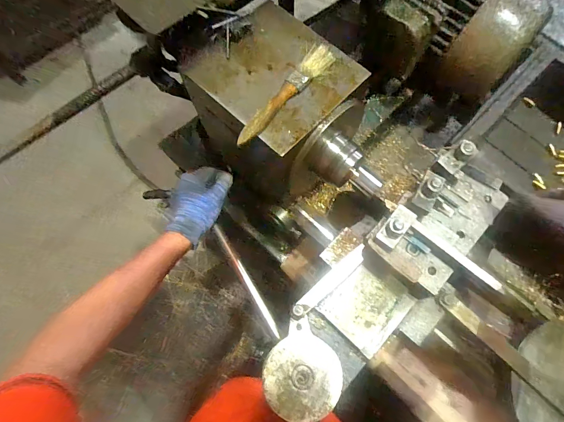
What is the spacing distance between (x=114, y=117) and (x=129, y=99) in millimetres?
115

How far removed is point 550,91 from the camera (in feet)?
2.339

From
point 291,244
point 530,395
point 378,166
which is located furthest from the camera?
point 378,166

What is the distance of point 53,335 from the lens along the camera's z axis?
336mm

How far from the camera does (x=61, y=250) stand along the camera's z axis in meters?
1.398

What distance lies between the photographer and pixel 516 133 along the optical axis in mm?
647

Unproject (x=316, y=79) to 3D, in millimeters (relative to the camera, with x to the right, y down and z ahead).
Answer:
(40, -153, 376)

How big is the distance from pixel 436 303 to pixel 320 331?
0.164 metres

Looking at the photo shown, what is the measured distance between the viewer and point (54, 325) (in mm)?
338

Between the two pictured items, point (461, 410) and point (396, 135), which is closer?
point (461, 410)

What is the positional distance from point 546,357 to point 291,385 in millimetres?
335

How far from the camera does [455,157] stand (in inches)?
16.37

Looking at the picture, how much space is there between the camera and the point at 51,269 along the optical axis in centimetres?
139.6

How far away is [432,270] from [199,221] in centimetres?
31.0

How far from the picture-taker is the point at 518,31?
45.3cm

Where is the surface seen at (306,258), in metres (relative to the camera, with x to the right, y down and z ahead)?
(0.046, 0.088, 0.601)

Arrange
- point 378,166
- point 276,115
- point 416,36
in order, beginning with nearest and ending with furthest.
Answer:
point 276,115
point 416,36
point 378,166

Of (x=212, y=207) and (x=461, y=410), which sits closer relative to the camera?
(x=212, y=207)

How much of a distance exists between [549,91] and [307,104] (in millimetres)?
697

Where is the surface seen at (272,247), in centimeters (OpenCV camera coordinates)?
(-1.8, 7.0, 62.4)

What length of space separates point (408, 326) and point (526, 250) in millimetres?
381

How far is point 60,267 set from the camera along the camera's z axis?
1426mm

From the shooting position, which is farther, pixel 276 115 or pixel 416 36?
pixel 416 36
